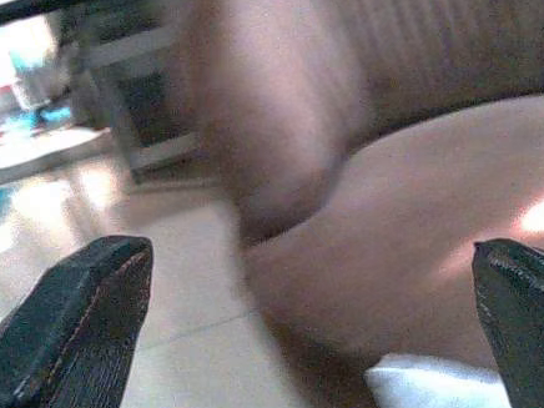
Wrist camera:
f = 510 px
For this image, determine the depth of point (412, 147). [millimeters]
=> about 762 mm
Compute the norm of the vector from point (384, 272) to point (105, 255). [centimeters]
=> about 47.4 cm
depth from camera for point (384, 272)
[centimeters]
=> about 53.1 cm
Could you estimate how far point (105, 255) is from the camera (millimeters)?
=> about 84 mm
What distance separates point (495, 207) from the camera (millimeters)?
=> about 547 mm
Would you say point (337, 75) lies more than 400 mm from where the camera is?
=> yes
